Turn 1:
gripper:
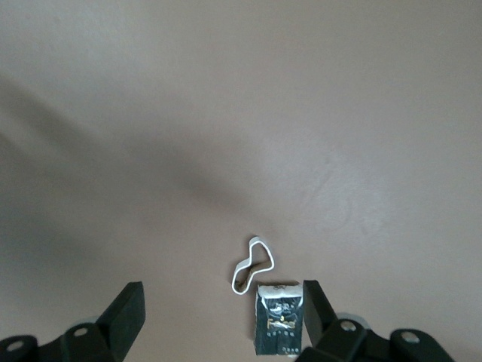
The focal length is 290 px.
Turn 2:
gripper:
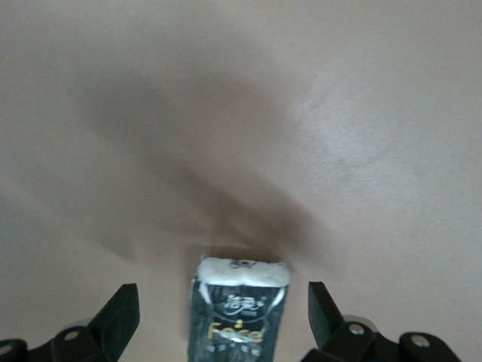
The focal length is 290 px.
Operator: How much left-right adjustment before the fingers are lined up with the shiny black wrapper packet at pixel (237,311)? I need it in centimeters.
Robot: Right: 0.8 cm.
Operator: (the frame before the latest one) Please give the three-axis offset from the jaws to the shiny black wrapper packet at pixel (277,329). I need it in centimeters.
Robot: Right: 4.9 cm, then down: 11.5 cm, then forward: 13.6 cm.
